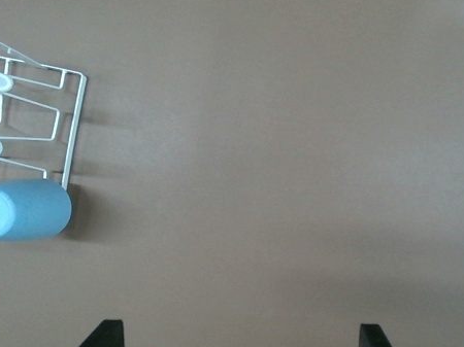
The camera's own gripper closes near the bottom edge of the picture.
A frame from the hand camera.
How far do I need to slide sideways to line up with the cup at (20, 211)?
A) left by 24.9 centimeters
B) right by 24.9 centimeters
A
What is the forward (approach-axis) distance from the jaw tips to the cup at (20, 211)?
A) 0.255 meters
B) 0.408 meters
A
